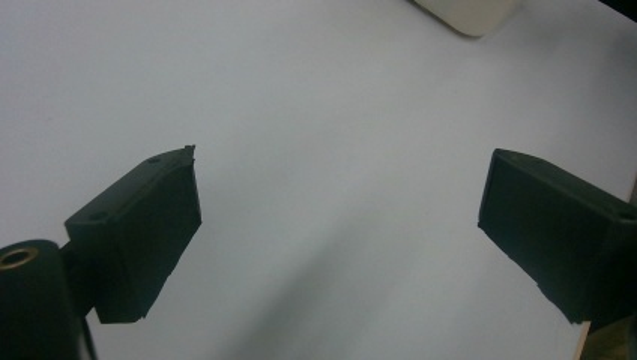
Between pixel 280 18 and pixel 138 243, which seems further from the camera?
pixel 280 18

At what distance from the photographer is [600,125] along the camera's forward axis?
0.890ft

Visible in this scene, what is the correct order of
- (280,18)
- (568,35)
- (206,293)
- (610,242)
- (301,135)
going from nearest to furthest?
(610,242) → (206,293) → (301,135) → (280,18) → (568,35)

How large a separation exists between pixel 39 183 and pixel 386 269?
0.586 ft

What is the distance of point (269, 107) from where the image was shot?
0.693ft

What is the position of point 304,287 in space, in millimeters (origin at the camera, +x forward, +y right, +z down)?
(159, -7, 52)

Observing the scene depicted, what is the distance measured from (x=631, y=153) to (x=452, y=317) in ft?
0.741

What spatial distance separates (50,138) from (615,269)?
0.754ft

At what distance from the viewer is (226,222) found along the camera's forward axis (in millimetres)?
167

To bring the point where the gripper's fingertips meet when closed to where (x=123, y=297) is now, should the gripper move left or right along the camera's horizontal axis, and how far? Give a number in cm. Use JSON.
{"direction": "left", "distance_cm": 4.4}

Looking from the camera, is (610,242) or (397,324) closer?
(610,242)

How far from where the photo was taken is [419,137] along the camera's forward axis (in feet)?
0.733

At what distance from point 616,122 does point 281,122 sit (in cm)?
28.8

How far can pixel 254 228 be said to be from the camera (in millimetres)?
168

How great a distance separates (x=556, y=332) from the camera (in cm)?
17.3

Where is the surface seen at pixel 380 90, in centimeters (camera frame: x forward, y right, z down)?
(23.9, 4.6, -6.6)

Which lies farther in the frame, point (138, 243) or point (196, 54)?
point (196, 54)

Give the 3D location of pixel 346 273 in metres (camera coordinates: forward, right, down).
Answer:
(0.166, 0.014, 0.048)

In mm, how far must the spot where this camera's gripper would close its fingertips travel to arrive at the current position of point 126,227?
62

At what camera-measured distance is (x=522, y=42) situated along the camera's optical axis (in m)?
0.311

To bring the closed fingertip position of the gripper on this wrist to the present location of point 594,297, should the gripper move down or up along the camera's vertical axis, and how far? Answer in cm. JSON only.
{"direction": "down", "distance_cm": 2.8}

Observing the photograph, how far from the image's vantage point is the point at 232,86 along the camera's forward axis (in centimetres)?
21.4

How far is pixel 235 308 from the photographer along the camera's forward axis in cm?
14.8

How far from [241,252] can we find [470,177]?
15.3 centimetres

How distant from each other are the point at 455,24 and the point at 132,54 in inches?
10.26

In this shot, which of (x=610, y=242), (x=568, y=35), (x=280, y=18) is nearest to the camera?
(x=610, y=242)

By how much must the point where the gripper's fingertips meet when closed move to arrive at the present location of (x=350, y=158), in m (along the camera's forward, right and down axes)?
(0.096, 0.015, -0.009)
